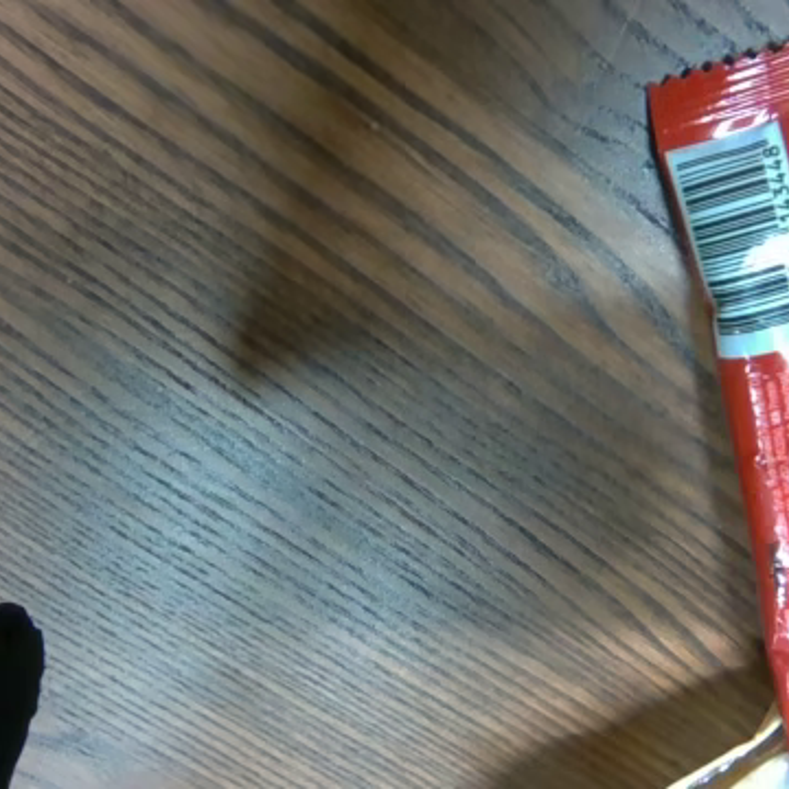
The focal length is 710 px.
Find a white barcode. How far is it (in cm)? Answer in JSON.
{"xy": [735, 183], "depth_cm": 10.3}
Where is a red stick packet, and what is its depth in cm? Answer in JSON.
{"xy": [783, 128], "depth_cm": 10.0}
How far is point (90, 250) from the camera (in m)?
0.120
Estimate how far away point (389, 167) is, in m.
0.111
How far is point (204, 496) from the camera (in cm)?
13.7
